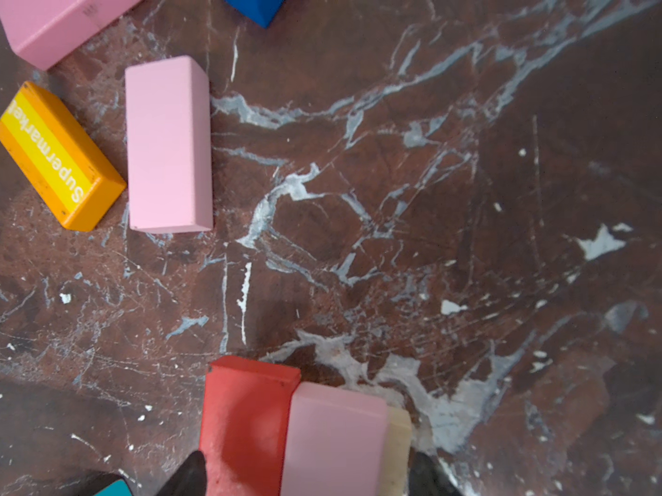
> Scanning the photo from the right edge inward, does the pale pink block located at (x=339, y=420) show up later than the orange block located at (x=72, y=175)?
No
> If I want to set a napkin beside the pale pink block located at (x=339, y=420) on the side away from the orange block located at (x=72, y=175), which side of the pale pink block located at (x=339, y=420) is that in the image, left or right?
Right
